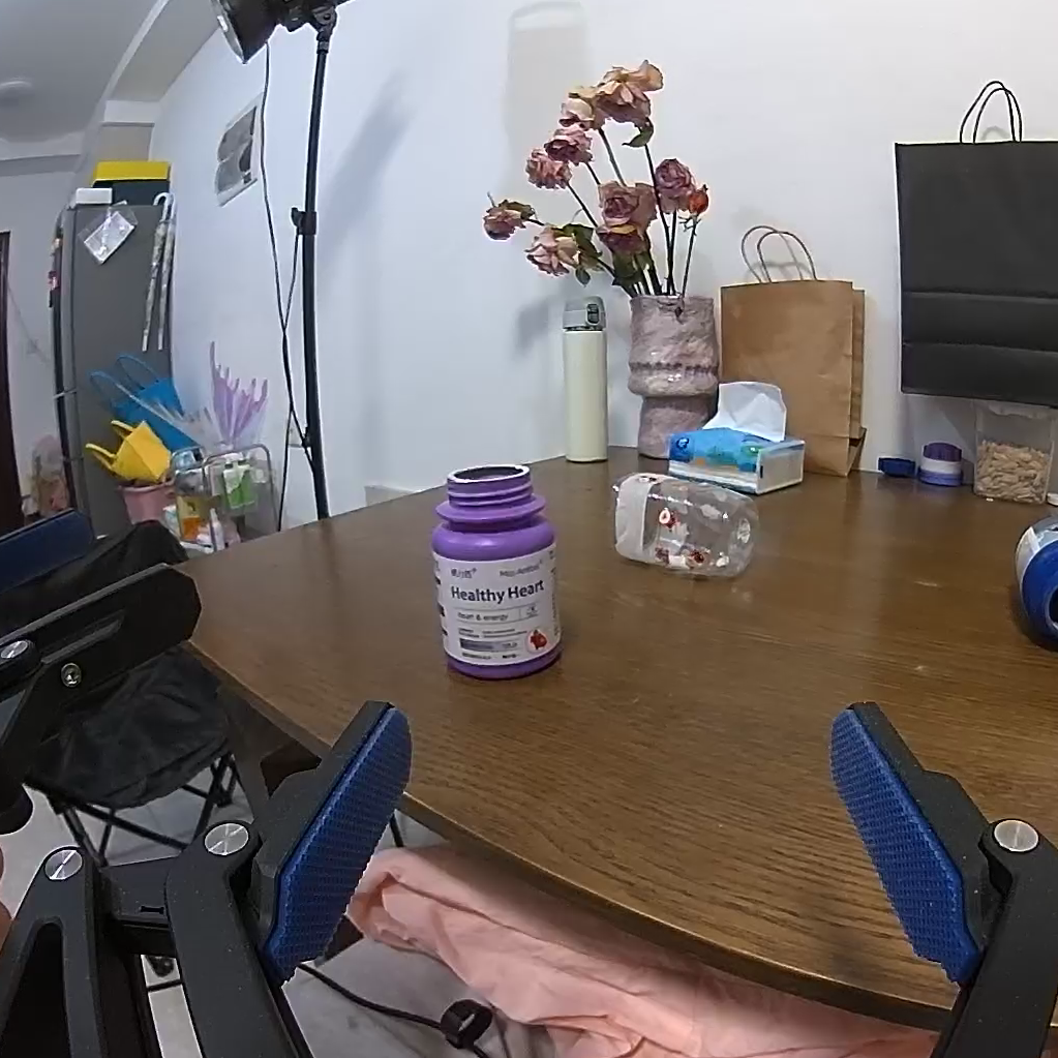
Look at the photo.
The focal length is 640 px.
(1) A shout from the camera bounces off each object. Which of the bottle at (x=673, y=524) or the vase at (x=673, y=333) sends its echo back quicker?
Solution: The bottle.
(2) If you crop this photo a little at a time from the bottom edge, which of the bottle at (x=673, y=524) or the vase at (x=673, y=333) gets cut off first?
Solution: The bottle.
